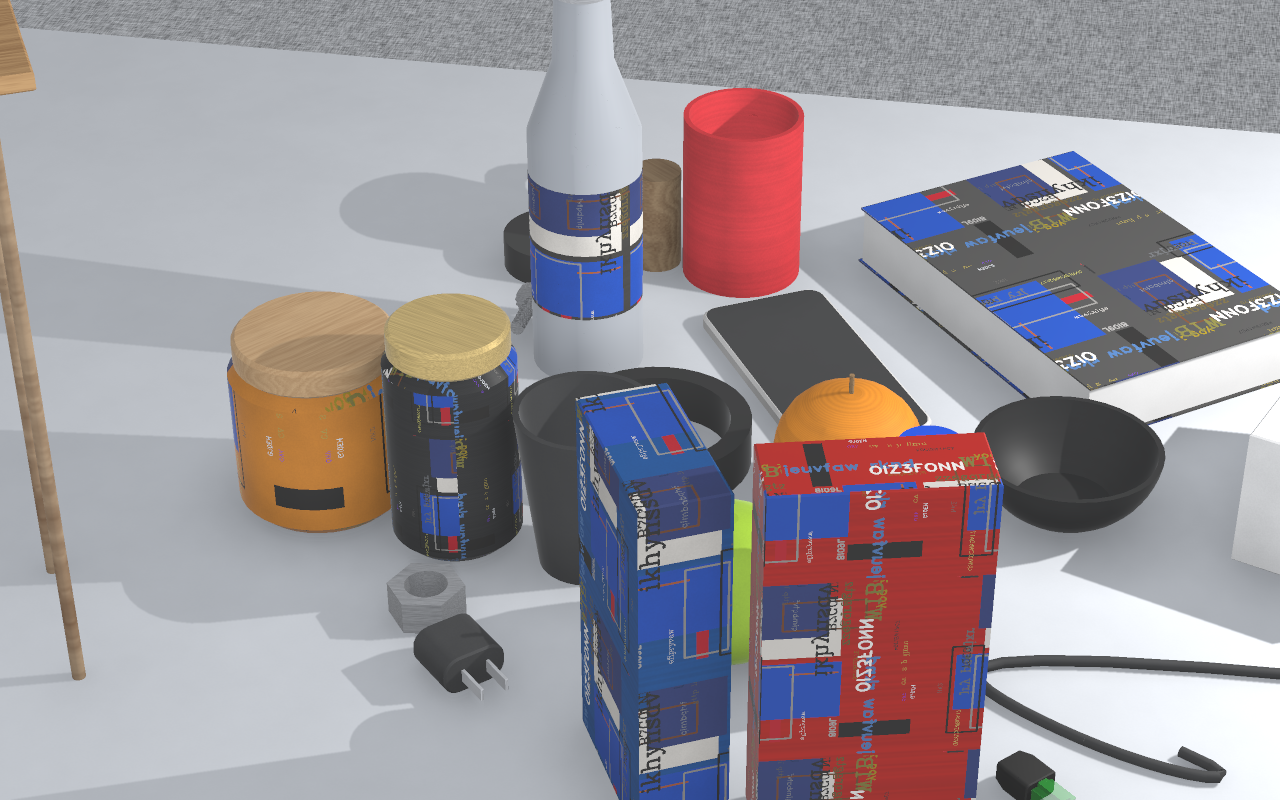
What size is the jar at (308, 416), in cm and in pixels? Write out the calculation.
Real size ~ 11.9 cm
Edges: (307, 292), (309, 532)
Size in the image = sqrt((309 - 307)**2 + (532 - 292)**2) = 240 px
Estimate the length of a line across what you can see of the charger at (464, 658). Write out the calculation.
Real size ~ 3.1 cm
Edges: (440, 683), (488, 635)
Size in the image = sqrt((488 - 440)**2 + (683 - 635)**2) = 68 px
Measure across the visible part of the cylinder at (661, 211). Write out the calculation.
Real size ~ 6.5 cm
Edges: (661, 159), (661, 271)
Size in the image = 271 - 159 = 112 px
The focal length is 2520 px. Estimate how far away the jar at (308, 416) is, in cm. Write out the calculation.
Distance from the camera = focal length * real size / size in the image = 2520 * 11.9 / 240 = 125.0 cm
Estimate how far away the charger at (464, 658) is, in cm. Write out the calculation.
Distance from the camera = focal length * real size / size in the image = 2520 * 3.1 / 68 = 114.9 cm
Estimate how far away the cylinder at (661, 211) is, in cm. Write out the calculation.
Distance from the camera = focal length * real size / size in the image = 2520 * 6.5 / 112 = 146.2 cm
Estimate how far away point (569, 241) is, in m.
1.306
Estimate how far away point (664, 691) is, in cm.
101.0
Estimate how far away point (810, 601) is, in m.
0.975
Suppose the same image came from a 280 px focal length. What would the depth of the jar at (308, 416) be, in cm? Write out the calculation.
Distance from the camera = focal length * real size / size in the image = 280 * 11.9 / 240 = 13.9 cm
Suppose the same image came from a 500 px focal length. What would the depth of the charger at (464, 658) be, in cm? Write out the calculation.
Distance from the camera = focal length * real size / size in the image = 500 * 3.1 / 68 = 22.8 cm
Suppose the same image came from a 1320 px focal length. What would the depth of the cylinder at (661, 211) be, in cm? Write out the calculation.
Distance from the camera = focal length * real size / size in the image = 1320 * 6.5 / 112 = 76.6 cm
